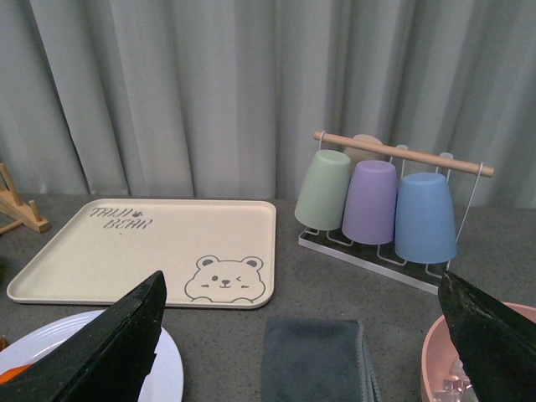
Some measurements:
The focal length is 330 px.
In the image, to move the grey cloth at (314, 361) to the cup rack at (404, 152), is the direction down or up? Answer: up
In the camera image, which side of the gripper is the grey cloth at (314, 361) on: left or right? Answer: right
Horizontally, relative to the grey cloth at (314, 361), is the cup rack at (404, 152) left or right in the picture? Answer: right
